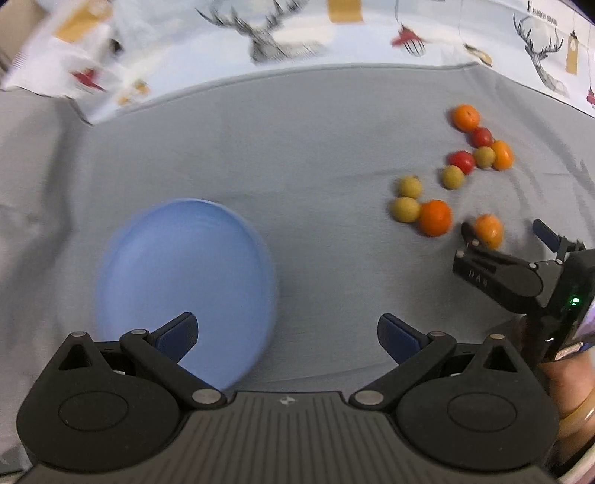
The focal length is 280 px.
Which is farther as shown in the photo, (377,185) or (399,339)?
(377,185)

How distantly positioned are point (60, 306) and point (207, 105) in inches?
13.22

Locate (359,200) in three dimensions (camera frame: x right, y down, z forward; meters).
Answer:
(0.071, -0.050, 0.279)

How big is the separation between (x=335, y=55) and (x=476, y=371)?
0.44 meters

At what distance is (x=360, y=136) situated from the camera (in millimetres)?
302

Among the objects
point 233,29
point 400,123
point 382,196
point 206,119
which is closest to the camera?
point 382,196

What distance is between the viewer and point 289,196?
28.7 cm

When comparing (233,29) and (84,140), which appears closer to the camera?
(84,140)

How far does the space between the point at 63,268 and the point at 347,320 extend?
0.35 m

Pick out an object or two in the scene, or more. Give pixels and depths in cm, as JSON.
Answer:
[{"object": "plate", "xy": [179, 268], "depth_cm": 26.4}, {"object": "grey cloth", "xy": [316, 156], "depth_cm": 29.8}]

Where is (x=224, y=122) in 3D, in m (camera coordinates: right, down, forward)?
(-0.085, -0.163, 0.325)

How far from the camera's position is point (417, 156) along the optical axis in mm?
288

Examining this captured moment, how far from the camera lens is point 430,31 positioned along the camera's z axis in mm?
338

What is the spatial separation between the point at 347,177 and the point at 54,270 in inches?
15.00

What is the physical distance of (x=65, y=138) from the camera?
27.5 centimetres

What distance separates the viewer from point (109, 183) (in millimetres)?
315

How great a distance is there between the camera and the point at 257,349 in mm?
226

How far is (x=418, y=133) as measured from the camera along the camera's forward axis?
29.7cm
